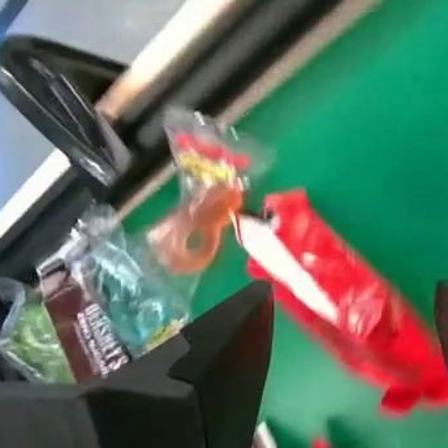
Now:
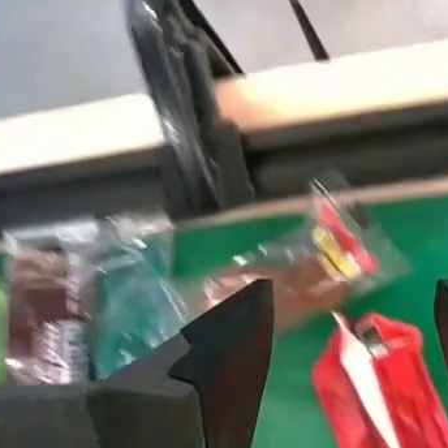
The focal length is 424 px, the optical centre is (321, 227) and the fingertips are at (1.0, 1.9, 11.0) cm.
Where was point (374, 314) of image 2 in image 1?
[268, 196]
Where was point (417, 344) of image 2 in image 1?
[305, 200]
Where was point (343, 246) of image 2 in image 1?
[212, 158]
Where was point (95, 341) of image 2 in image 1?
[108, 311]
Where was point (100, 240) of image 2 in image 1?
[80, 243]
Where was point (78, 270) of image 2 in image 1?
[78, 270]
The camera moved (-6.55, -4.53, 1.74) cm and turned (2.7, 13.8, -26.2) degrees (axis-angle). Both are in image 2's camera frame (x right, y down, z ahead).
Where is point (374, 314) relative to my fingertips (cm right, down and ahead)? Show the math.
Match in image 1: (268, 196)
Lens distortion: small
Corrected for the turn = (268, 196) rotated by (-2.7, -13.8, 26.2) degrees = (179, 169)
Parallax in x = 179 - 374 = -195 px
Pixels from centre = 179 - 321 = -142 px
Depth = (focal length × move right - pixels from centre × move ahead) / parallax = (424 × (-6.55) - (-142) × 1.74) / (-195) = (-2777.2 - (-247.08)) / (-195) = -2530.12 / (-195) = 13.0 cm
Right of the camera = (x - centre x) × depth / focal length = (374 - 321) × 13.0 / 424 = 1.6 cm
Down from the camera = (y - centre y) × depth / focal length = (314 - 227) × 13.0 / 424 = 2.7 cm
Offset = (right, down, depth) - fingertips = (1.6, 2.7, 13.0) - (1.0, 1.9, 11.0) = (0.6, 0.8, 2.0) cm
Between the fingers? no
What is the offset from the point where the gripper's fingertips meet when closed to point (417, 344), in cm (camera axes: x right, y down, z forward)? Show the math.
Match in image 1: (305, 200)
Lens distortion: small
Corrected for the turn = (305, 200) rotated by (-2.7, -13.8, 26.2) degrees = (213, 191)
Parallax in x = 213 - 417 = -204 px
Pixels from centre = 213 - 321 = -108 px
Depth = (focal length × move right - pixels from centre × move ahead) / parallax = (424 × (-6.55) - (-108) × 1.74) / (-204) = (-2777.2 - (-187.92)) / (-204) = -2589.28 / (-204) = 12.7 cm
Right of the camera = (x - centre x) × depth / focal length = (417 - 321) × 12.7 / 424 = 2.9 cm
Down from the camera = (y - centre y) × depth / focal length = (344 - 227) × 12.7 / 424 = 3.5 cm
Offset = (right, down, depth) - fingertips = (2.9, 3.5, 12.7) - (1.0, 1.9, 11.0) = (1.9, 1.6, 1.7) cm
Between the fingers? no
